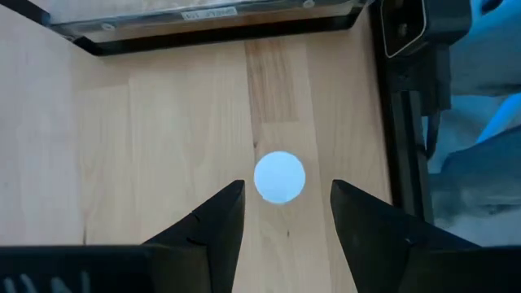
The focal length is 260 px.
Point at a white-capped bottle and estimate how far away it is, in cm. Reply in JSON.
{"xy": [281, 177], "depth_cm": 13.5}
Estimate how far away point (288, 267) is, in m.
0.192
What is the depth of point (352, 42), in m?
0.201
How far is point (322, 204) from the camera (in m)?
0.194
